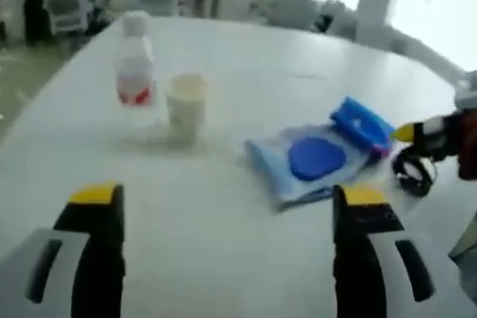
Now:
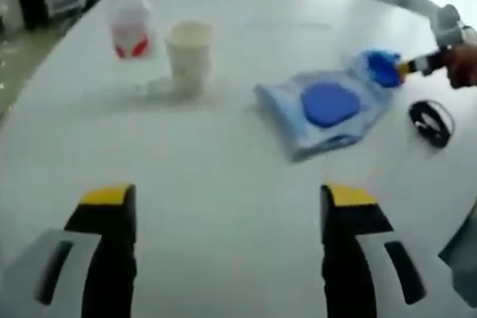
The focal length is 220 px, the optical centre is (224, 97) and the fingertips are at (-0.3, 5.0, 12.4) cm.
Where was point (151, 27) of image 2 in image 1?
[154, 79]
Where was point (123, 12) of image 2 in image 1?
[128, 62]
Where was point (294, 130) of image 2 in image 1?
[280, 184]
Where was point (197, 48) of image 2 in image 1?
[193, 103]
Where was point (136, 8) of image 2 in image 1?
[141, 60]
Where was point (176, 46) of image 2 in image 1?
[174, 99]
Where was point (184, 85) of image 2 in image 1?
[179, 134]
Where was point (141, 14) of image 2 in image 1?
[145, 66]
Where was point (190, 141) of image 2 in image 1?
[182, 187]
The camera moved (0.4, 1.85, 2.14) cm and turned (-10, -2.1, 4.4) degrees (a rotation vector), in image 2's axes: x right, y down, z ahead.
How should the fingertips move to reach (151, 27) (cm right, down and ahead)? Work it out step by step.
In image 1: (154, 79)
Lens distortion: too large to triangulate
Estimated depth ≈ 24.1 cm
Right of the camera ≈ -8.6 cm
Down from the camera ≈ -8.4 cm
Offset = (right, down, depth) − fingertips = (-8.6, -8.4, 24.1) − (-0.3, 5.0, 12.4) = (-8.3, -13.4, 11.7) cm
Is that point where the fingertips would close? no
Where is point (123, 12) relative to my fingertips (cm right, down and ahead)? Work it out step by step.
In image 1: (128, 62)
Lens distortion: too large to triangulate
Estimated depth ≈ 20.9 cm
Right of the camera ≈ -11.1 cm
Down from the camera ≈ -9.3 cm
Offset = (right, down, depth) − fingertips = (-11.1, -9.3, 20.9) − (-0.3, 5.0, 12.4) = (-10.8, -14.3, 8.5) cm
Is that point where the fingertips would close? no
